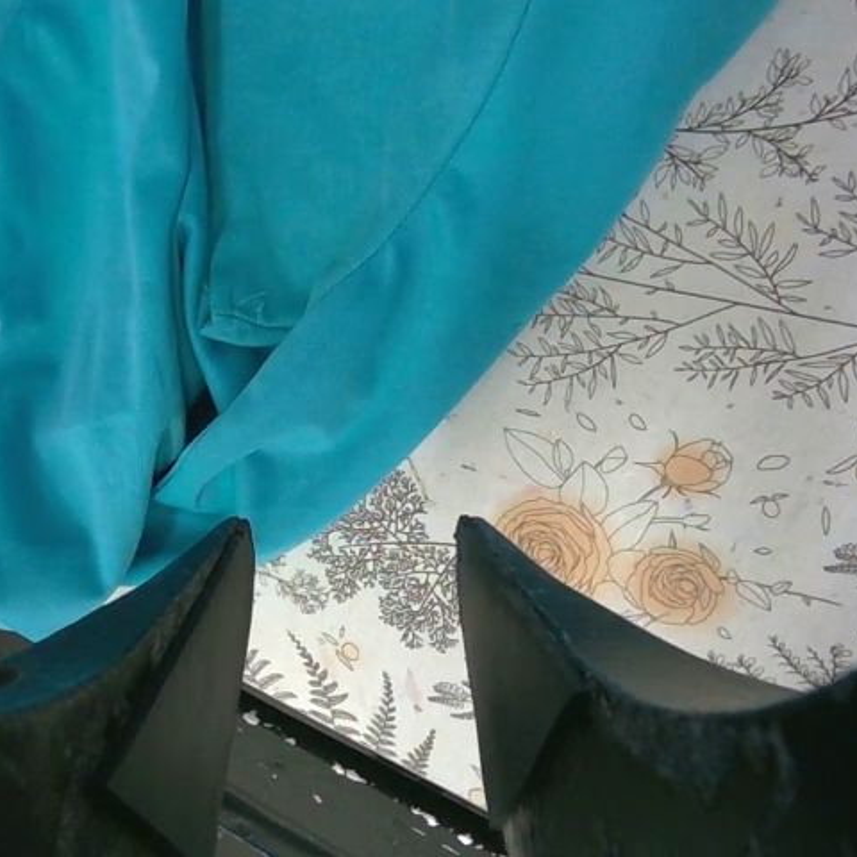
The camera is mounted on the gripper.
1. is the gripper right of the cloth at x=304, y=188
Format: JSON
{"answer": true}
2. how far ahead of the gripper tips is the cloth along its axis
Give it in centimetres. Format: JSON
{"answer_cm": 15.6}
